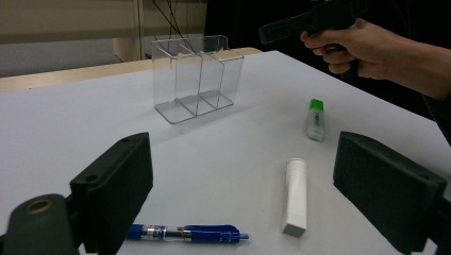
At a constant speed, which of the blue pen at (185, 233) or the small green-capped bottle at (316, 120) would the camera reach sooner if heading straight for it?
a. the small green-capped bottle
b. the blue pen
b
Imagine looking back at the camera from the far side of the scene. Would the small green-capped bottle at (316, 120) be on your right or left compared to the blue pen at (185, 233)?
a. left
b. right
a
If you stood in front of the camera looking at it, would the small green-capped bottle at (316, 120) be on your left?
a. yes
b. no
a
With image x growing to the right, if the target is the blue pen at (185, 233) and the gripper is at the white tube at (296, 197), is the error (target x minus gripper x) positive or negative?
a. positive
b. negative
b
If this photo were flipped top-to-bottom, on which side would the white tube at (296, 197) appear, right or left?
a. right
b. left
a
